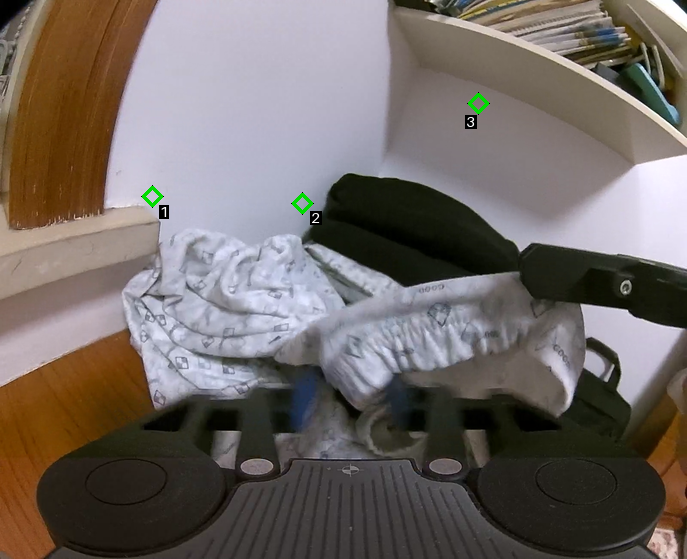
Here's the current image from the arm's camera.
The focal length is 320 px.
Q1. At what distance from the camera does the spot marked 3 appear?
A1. 526 millimeters.

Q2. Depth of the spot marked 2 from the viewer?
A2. 428 millimeters.

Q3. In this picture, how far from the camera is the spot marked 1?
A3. 203 millimeters.

